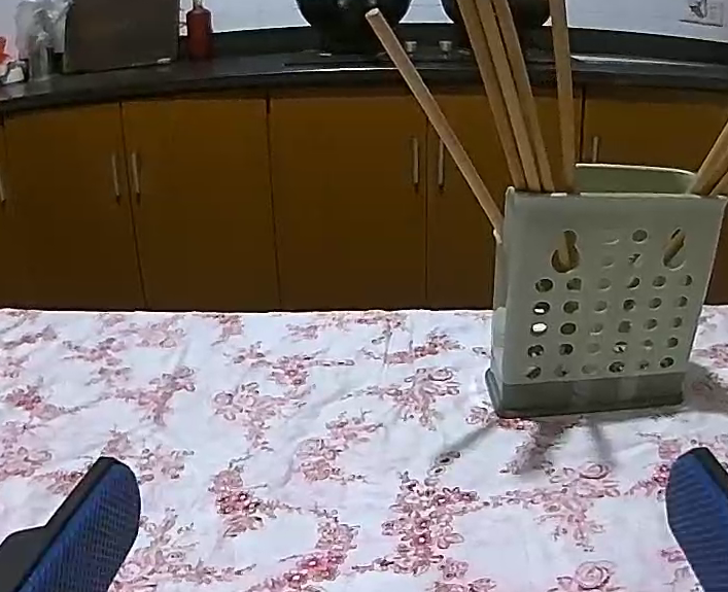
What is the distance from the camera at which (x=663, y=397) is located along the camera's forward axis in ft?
1.273

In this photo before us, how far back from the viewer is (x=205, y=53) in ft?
6.226

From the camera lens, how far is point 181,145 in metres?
1.510

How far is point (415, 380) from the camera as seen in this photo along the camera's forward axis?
0.430 m

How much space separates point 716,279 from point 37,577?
6.045 feet

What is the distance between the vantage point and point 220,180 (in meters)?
1.544

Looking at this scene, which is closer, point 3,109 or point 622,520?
point 622,520

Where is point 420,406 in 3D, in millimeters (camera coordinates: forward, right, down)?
(402, 36, 70)

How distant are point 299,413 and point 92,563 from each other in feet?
1.003

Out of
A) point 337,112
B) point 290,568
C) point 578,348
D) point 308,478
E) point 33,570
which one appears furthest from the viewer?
point 337,112

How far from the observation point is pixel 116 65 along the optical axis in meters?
1.906

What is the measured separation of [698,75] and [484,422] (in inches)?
56.43

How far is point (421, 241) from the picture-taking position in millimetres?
1589

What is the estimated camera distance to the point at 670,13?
72.02 inches

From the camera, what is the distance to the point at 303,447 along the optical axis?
36.4cm

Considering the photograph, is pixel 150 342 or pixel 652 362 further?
pixel 150 342

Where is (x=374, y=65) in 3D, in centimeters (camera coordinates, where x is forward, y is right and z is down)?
(147.5, 2.1, -55.9)

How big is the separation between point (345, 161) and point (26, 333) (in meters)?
1.103

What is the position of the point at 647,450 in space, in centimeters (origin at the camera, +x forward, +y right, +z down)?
(34.3, 16.6, 9.3)

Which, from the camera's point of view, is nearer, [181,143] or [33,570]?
[33,570]

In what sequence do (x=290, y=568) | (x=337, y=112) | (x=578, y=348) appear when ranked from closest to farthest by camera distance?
(x=290, y=568), (x=578, y=348), (x=337, y=112)

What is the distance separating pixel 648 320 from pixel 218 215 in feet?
4.425

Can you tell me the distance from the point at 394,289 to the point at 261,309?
1.180 ft
